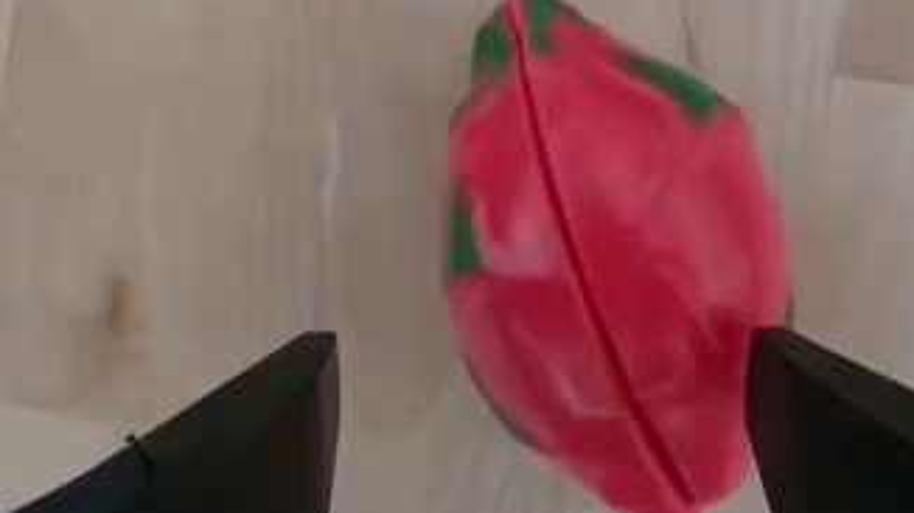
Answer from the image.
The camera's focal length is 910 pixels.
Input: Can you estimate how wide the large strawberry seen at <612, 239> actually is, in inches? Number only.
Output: 1.7
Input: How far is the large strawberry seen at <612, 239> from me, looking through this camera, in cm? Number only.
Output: 10.8
